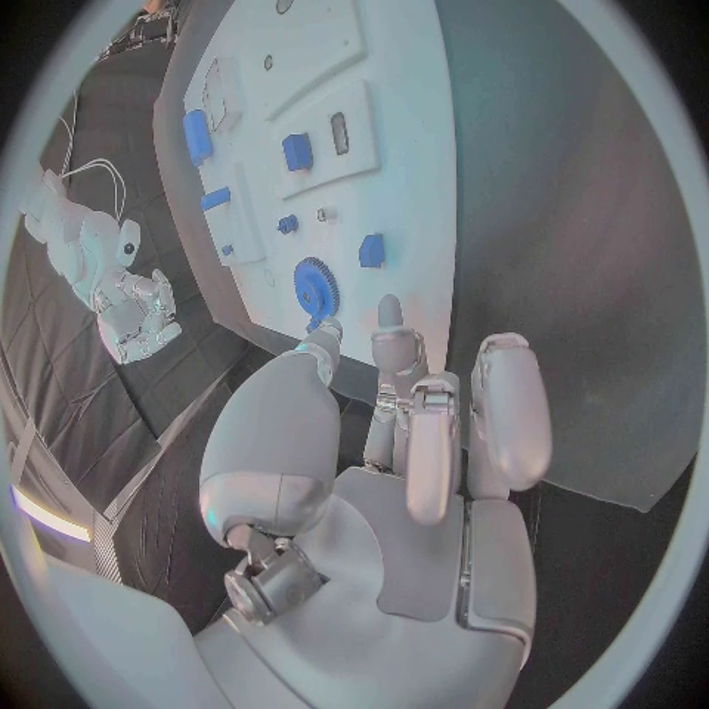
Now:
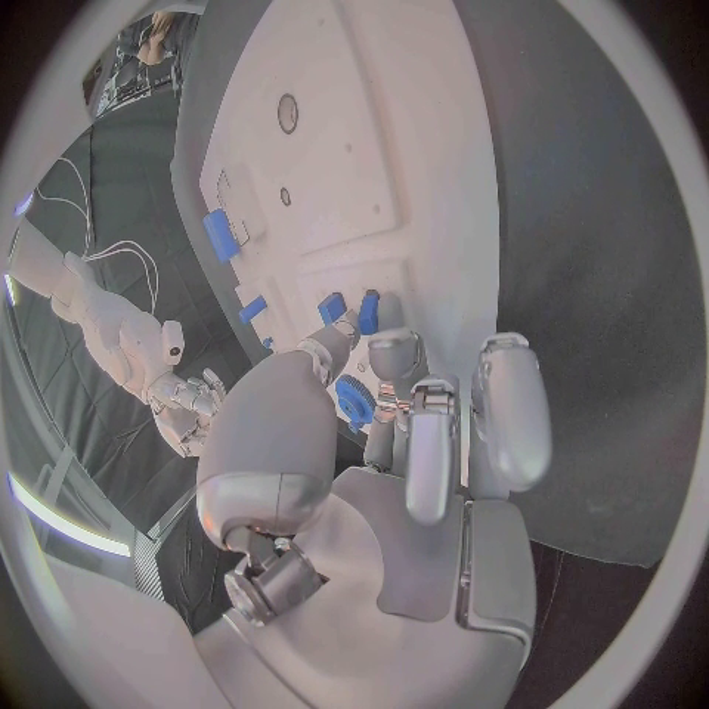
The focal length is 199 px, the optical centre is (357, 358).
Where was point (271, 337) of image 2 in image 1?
[231, 243]
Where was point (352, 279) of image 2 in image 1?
[318, 118]
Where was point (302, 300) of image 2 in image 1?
[267, 176]
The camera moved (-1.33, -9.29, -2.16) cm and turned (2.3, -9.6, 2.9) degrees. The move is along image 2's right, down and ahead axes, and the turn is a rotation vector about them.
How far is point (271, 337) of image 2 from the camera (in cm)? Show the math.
Same point in image 1: (231, 243)
Lens distortion: too large to triangulate
Estimated depth: about 30.9 cm
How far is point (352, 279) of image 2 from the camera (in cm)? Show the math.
Same point in image 1: (318, 118)
Lens distortion: too large to triangulate
Estimated depth: about 13.8 cm
